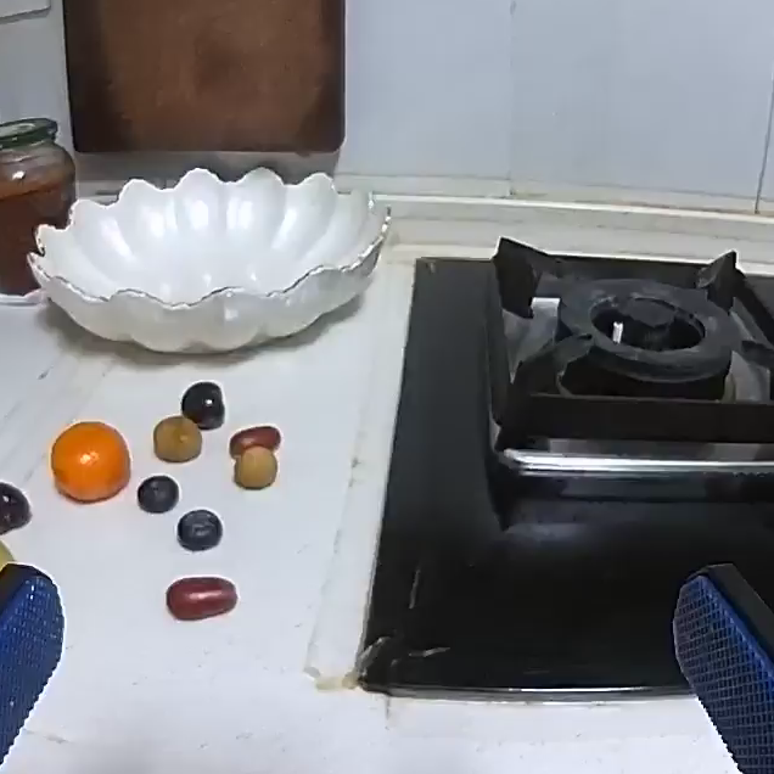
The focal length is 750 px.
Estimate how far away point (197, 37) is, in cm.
62.1
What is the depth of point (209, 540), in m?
0.357
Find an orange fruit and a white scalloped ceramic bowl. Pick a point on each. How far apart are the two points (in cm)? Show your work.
Orange fruit: at (90, 455), depth ≈ 37.8 cm
White scalloped ceramic bowl: at (206, 263), depth ≈ 66.0 cm
Offset across the image ≈ 13.2 cm
Depth offset = 66.0 − 37.8 = 28.2 cm
Distance = √(offset across the image² + depth offset²) = √(13.2² + 28.2²) = 31.1 cm
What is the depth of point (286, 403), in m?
0.475
